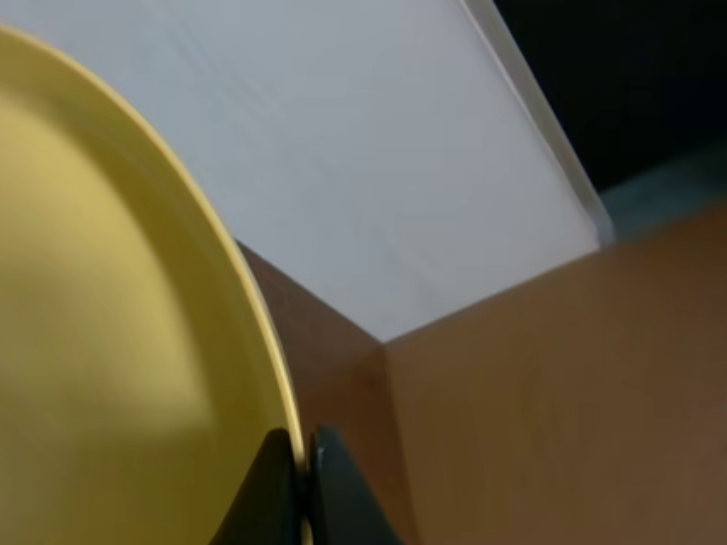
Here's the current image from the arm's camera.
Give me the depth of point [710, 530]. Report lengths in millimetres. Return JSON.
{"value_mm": 595}
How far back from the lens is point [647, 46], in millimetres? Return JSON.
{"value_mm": 610}
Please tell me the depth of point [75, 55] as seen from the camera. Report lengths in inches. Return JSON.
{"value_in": 17.3}
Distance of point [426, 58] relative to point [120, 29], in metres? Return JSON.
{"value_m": 0.277}
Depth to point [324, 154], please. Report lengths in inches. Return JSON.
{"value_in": 23.1}
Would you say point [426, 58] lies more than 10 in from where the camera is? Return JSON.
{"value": true}
